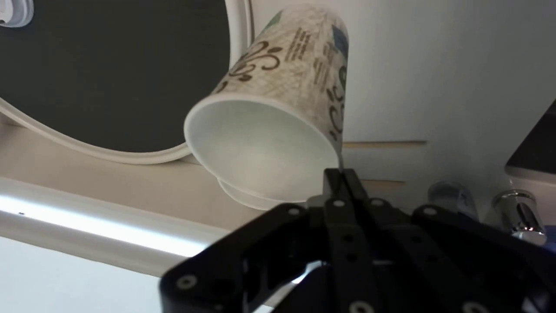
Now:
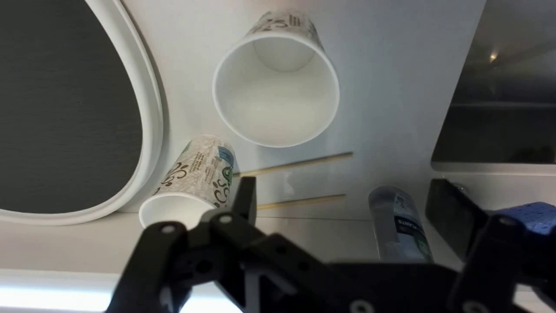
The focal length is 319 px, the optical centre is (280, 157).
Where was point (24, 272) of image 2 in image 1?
[93, 202]
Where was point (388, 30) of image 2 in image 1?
[505, 22]
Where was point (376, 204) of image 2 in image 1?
[437, 197]
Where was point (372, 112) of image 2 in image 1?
[459, 105]
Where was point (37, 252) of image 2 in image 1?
[106, 186]
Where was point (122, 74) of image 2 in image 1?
[222, 30]
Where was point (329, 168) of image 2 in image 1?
[397, 153]
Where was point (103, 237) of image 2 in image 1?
[165, 182]
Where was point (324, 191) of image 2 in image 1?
[384, 175]
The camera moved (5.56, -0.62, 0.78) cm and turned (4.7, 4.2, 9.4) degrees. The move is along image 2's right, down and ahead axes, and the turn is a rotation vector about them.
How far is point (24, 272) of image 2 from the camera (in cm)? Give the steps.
In image 1: (93, 202)
Lens distortion: small
With the camera's turn undone = (93, 202) rotated by (-4.7, -4.2, -9.4) degrees = (69, 266)
Shift in x = 69 - 24 = 45 px
Pixels from centre = 69 - 280 = -211 px
Depth = (focal length * move right - pixels from centre * move ahead) / shift = (319 * 5.56 - (-211) * 0.78) / 45 = (1773.64 - (-164.58)) / 45 = 1938.22 / 45 = 43.1 cm
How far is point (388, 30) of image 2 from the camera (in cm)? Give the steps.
In image 1: (505, 22)
Lens distortion: small
With the camera's turn undone = (505, 22) rotated by (-4.7, -4.2, -9.4) degrees = (444, 27)
Shift in x = 444 - 388 = 56 px
Pixels from centre = 444 - 280 = 164 px
Depth = (focal length * move right - pixels from centre * move ahead) / shift = (319 * 5.56 - 164 * 0.78) / 56 = (1773.64 - 127.92) / 56 = 1645.72 / 56 = 29.4 cm
